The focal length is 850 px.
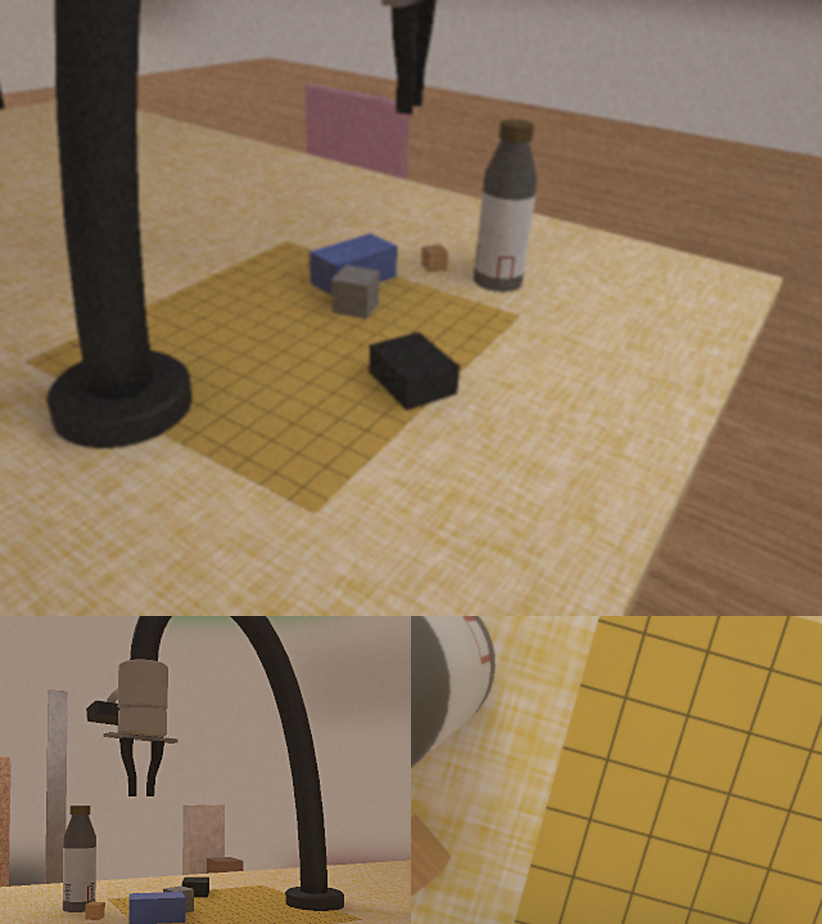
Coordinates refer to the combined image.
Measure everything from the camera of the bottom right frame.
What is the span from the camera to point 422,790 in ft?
0.970

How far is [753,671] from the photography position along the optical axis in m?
0.291

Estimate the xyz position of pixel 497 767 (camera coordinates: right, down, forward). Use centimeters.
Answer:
(-4.2, -0.1, 29.5)

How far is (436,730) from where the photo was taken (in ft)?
0.627

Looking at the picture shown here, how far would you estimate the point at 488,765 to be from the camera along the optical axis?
0.967 feet

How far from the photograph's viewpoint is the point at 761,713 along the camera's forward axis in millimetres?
293

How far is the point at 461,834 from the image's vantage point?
0.981 ft

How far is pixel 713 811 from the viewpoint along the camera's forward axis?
299mm

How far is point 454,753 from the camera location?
0.294 meters

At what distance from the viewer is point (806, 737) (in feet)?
0.968
